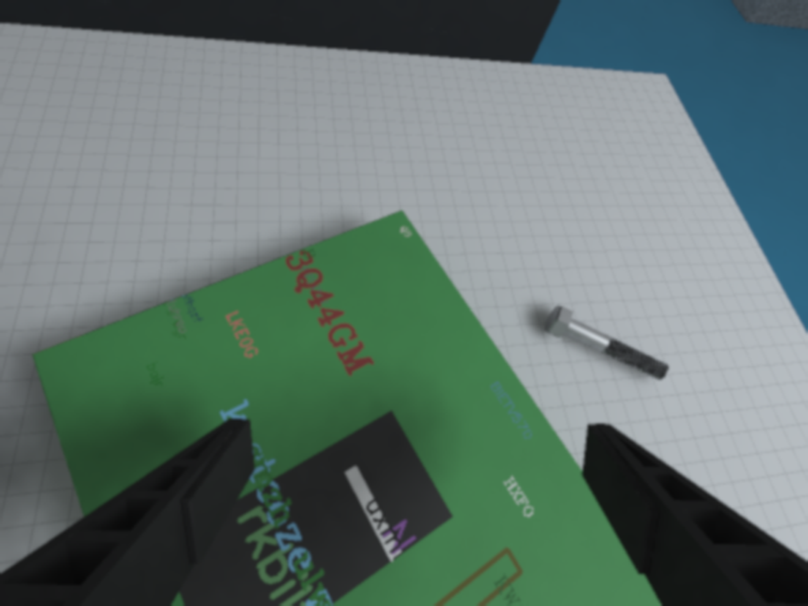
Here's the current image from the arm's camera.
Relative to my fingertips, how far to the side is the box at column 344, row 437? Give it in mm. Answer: 27 millimeters left, approximately.
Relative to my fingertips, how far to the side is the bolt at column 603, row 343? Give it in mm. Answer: 97 millimeters right, approximately.
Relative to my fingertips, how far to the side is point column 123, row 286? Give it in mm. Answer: 141 millimeters left, approximately.
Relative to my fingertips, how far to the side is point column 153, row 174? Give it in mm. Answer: 145 millimeters left, approximately.
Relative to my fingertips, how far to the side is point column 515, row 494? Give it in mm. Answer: 38 millimeters right, approximately.
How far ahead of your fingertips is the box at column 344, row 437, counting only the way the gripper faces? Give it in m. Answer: Looks like 0.035 meters.
